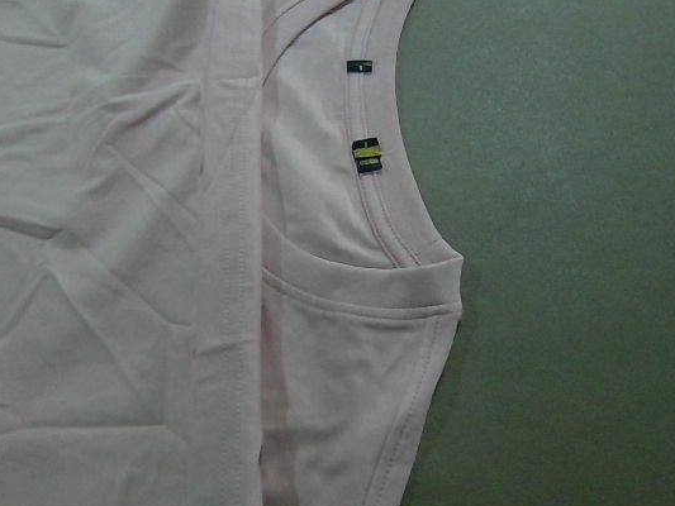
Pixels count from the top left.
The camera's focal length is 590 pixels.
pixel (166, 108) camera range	28.7cm.
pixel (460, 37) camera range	28.1cm.
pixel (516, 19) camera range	28.0cm.
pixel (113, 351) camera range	24.5cm.
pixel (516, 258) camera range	23.6cm.
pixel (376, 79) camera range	27.7cm.
